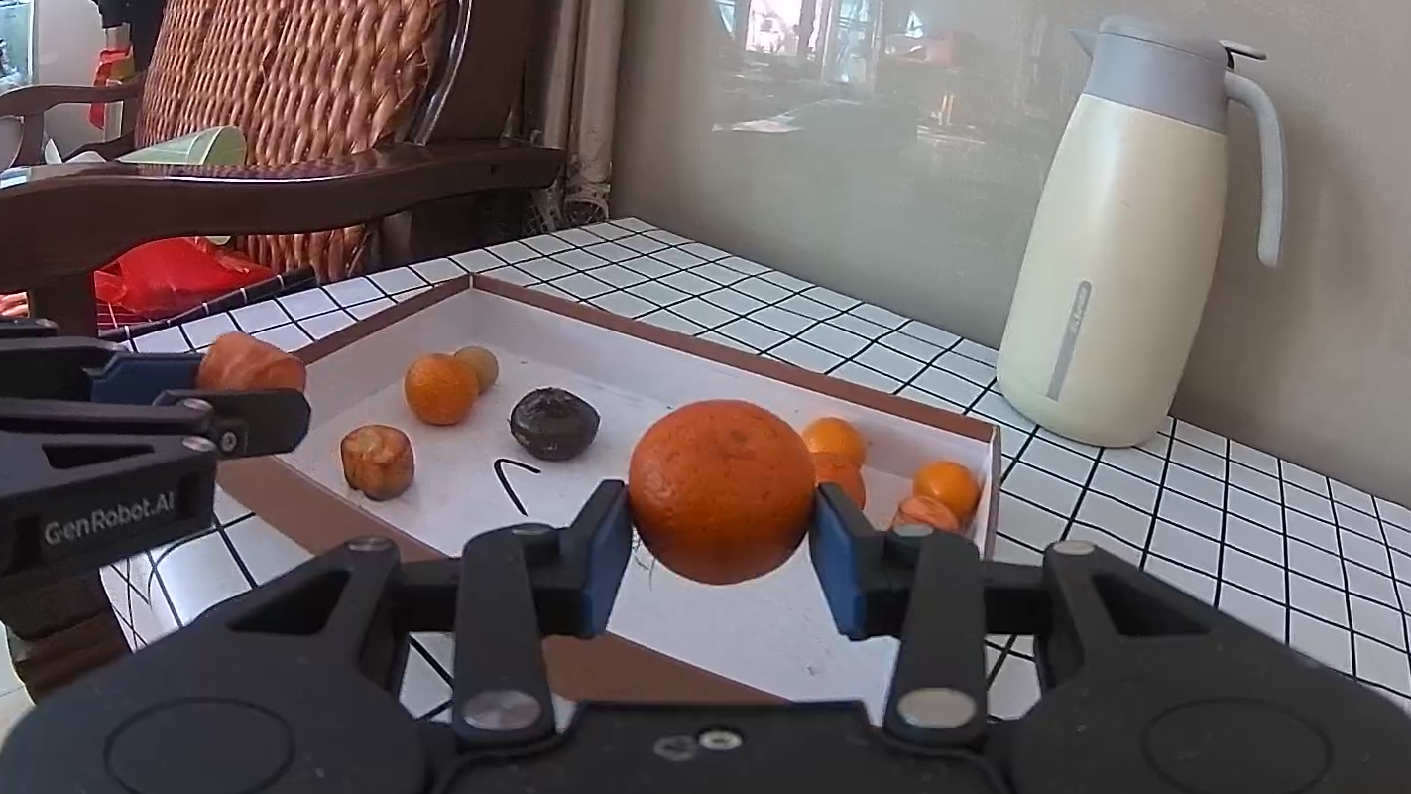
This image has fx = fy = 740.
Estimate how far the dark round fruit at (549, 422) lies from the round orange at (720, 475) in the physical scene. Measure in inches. 9 in
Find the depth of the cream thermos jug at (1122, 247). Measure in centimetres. 41 cm
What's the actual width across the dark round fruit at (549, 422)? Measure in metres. 0.04 m
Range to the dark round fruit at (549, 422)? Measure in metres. 0.36 m
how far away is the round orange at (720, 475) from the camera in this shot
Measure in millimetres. 137 mm
